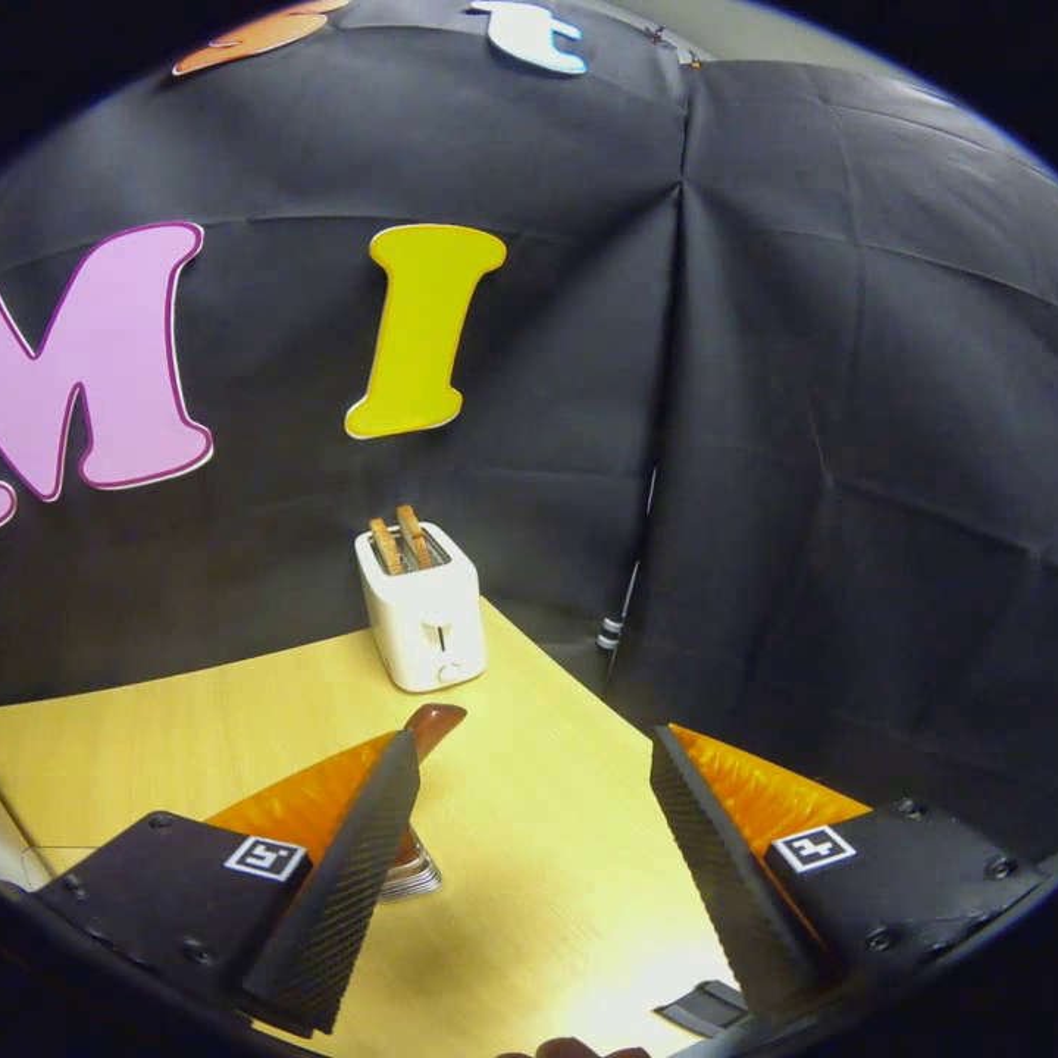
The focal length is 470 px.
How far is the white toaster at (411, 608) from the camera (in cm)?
53.3
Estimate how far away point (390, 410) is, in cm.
54.5
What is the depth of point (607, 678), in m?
0.847
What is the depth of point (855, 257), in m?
0.382
